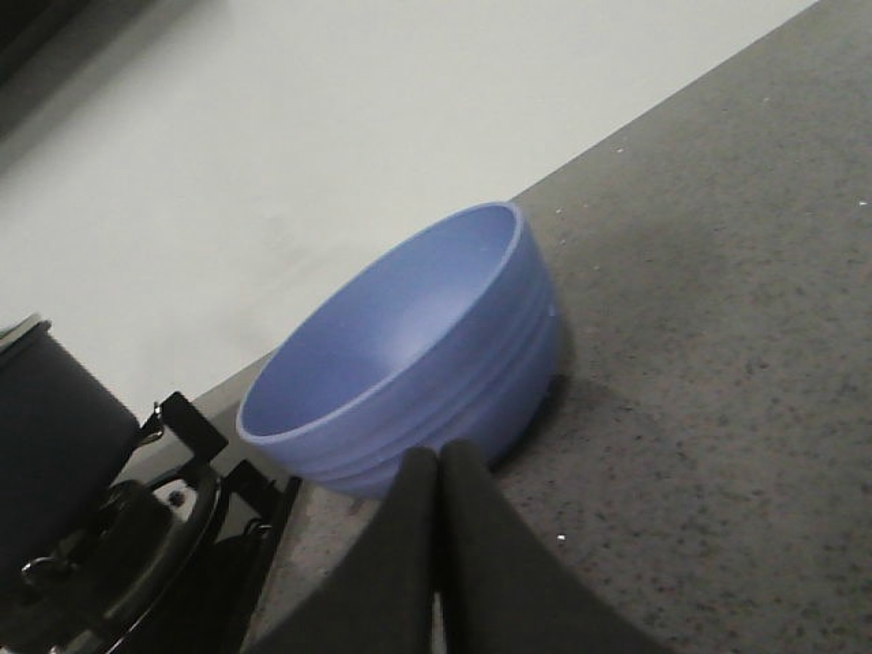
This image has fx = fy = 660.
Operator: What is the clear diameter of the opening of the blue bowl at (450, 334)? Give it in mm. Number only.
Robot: 154
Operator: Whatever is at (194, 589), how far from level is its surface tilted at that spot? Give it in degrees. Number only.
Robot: 1
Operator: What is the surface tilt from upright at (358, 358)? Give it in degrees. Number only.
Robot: 19
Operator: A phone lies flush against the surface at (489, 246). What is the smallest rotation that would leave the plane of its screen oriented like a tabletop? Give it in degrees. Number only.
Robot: 74
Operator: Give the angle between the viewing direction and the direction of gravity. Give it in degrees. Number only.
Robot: 70
